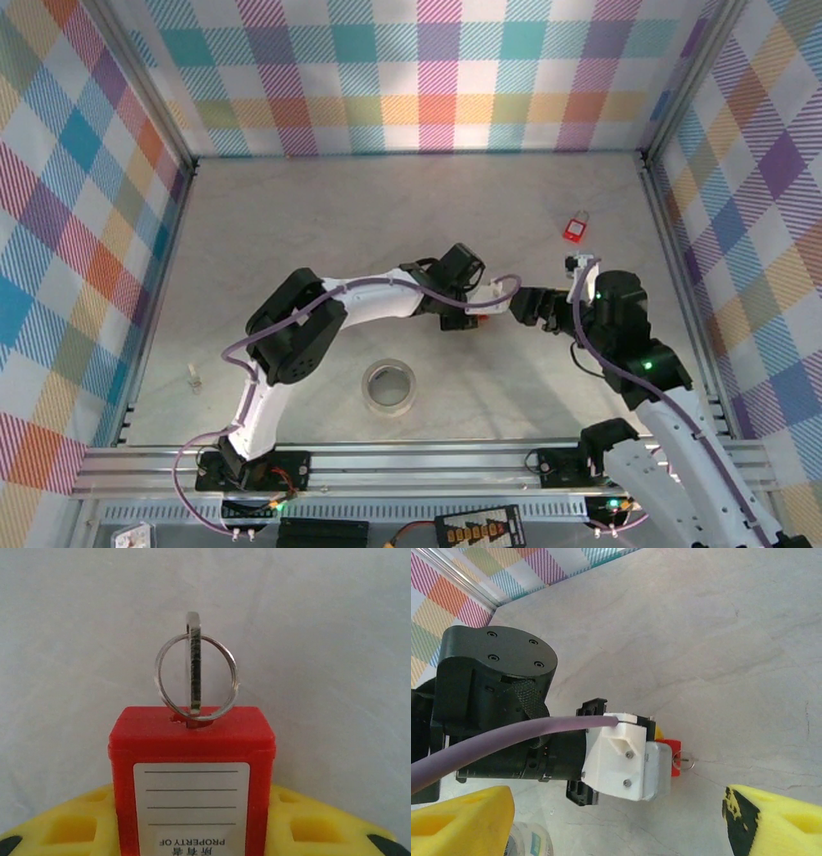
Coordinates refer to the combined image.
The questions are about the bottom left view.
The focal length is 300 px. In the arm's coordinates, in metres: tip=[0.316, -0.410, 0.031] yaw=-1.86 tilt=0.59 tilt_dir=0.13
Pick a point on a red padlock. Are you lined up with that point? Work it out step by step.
Red padlock: pixel (192, 788)
Going straight down, the gripper lands at: (201, 795)
Gap right in the picture ~ 0.006 m (as if seen from straight overhead; perspective puts the point's pixel left of the landing spot)
Gap up in the picture ~ 0.011 m
Picture right, in the arm's axes = (cos(yaw), sin(yaw)) = (cos(-1.86), sin(-1.86)) = (-0.285, -0.958)
Picture up, in the arm's axes = (-sin(yaw), cos(yaw)) = (0.958, -0.285)
Move = gap right * picture right + gap up * picture up = 0.006 * (-0.285, -0.958) + 0.011 * (0.958, -0.285) = (0.009, -0.009) m
Goal = tip + move = (0.316, -0.410) + (0.009, -0.009) = (0.325, -0.419) m
Length of the move = sqrt(0.009**2 + (-0.009)**2) = 0.013 m
Lined up (within 0.02 m)? 0.013 < 0.02, so yes
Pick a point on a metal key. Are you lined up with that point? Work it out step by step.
Metal key: pixel (194, 669)
Going straight down, the gripper lands at: (201, 795)
Gap right in the picture ~ 0.009 m (as if seen from straight overhead; perspective puts the point's pixel left of the landing spot)
Gap up in the picture ~ 0.037 m
Picture right, in the arm's axes = (cos(yaw), sin(yaw)) = (cos(-1.86), sin(-1.86)) = (-0.285, -0.958)
Picture up, in the arm's axes = (-sin(yaw), cos(yaw)) = (0.958, -0.285)
Move = gap right * picture right + gap up * picture up = 0.009 * (-0.285, -0.958) + 0.037 * (0.958, -0.285) = (0.033, -0.019) m
Goal = tip + move = (0.316, -0.410) + (0.033, -0.019) = (0.349, -0.429) m
Length of the move = sqrt(0.033**2 + (-0.019)**2) = 0.038 m
Lined up (within 0.02 m)? 0.038 >= 0.02, so no
